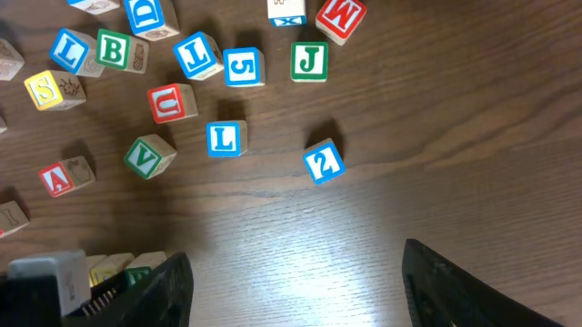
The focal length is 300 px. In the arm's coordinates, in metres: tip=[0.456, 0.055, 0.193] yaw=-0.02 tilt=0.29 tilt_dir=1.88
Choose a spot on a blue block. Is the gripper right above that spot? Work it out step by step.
Blue block: pixel (322, 159)
Where the gripper would land: (307, 172)
Error right in the image: about 0.013 m
Error up in the image: about 0.012 m
Image right, in the arm's axes = (cos(yaw), sin(yaw)) = (cos(-0.02), sin(-0.02)) = (1.000, -0.020)
Image up, in the arm's axes = (-sin(yaw), cos(yaw)) = (0.020, 1.000)
Move = error right * image right + error up * image up = 0.013 * (1.000, -0.020) + 0.012 * (0.020, 1.000) = (0.013, 0.012) m
New position = tip + move = (0.456, 0.055) + (0.013, 0.012) = (0.469, 0.067) m
Distance to move = sqrt(0.013^2 + 0.012^2) = 0.018 m
Lined up (within 0.02 m)? 0.018 < 0.02, so yes
